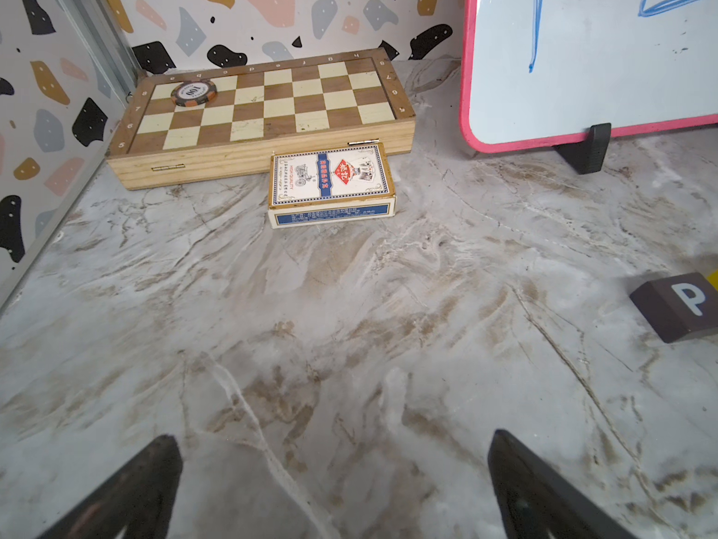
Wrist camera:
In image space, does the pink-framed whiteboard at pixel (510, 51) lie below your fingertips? No
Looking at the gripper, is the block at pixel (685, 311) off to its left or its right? Right
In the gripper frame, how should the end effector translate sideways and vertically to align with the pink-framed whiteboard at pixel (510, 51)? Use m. 0.115 metres to the right / 0.117 metres up
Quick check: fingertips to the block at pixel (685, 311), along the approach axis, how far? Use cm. About 7.0 centimetres
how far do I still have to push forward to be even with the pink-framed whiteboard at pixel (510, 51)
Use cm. About 18.0 centimetres
